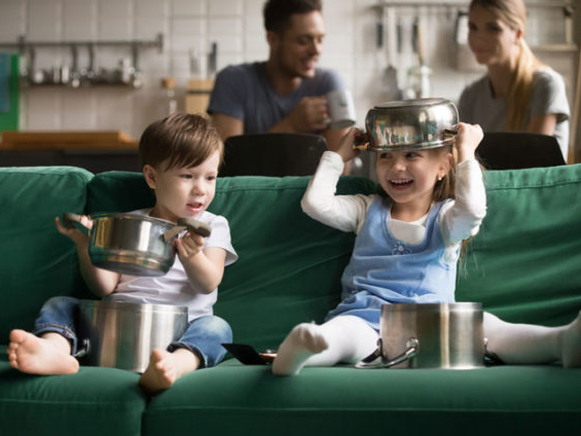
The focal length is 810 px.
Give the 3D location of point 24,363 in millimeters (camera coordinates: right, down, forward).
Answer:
(-488, 266, 1488)

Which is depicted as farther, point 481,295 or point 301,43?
point 301,43

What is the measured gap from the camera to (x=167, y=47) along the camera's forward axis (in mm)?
5341

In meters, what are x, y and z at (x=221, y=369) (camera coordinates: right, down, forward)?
(-0.13, 0.29, 1.53)

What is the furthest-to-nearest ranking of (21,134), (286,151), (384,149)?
(21,134)
(286,151)
(384,149)

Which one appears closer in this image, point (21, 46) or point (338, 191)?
point (338, 191)

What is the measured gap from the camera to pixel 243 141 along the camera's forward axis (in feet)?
8.43

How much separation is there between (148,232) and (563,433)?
2.77 feet

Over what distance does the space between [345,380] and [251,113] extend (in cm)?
195

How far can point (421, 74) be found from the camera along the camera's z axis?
512 cm

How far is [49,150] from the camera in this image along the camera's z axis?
4.57m

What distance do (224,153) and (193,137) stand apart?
661 millimetres

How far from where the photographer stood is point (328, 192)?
6.47ft

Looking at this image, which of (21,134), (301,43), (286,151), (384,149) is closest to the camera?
(384,149)

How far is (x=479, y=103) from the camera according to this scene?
3.22m

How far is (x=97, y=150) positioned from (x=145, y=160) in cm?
263

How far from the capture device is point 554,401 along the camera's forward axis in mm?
1344

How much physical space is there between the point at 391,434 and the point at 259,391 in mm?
238

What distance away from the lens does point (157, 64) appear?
5338 millimetres

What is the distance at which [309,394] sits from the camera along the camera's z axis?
1397 mm

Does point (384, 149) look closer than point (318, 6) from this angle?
Yes

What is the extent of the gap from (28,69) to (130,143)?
1264mm

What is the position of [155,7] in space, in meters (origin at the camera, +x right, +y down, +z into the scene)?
(-0.88, -1.38, 5.33)
